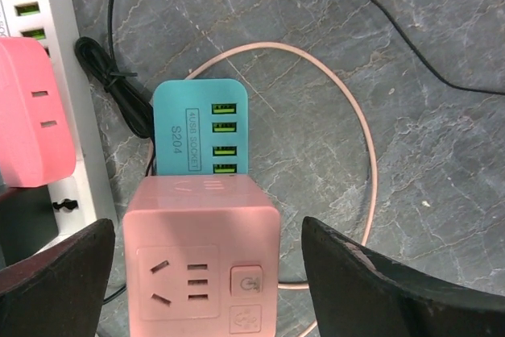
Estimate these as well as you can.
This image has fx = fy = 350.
Q: Which way, right or left, should the robot turn its wrist to bring the white power strip to the middle of the picture?
A. left
B. right
A: A
Q: A curtain drawn sideways across the camera's view hides the pink cube adapter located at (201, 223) sooner than the white power strip. Was it drawn from the right or left?
A. left
B. right
A: B
